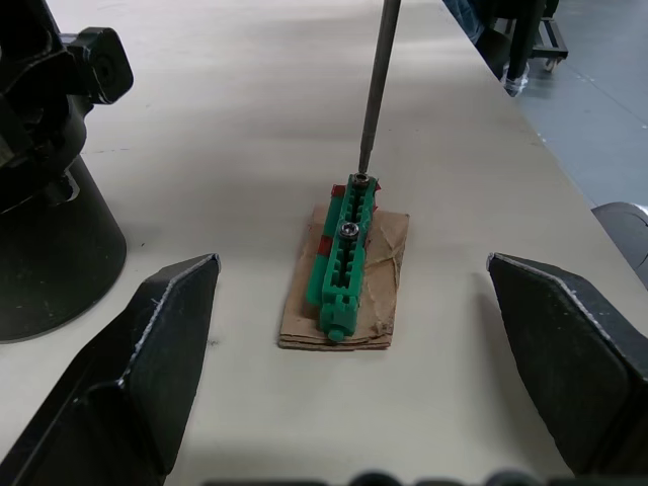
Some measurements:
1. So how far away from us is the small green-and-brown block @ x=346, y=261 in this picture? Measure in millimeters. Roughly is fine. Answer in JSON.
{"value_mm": 98}
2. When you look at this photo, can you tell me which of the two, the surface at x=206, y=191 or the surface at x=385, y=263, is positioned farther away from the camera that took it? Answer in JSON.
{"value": "surface at x=206, y=191"}
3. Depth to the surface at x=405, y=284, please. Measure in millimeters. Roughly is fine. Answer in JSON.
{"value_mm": 107}
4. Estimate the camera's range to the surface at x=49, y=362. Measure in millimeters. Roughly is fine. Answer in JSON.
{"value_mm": 94}
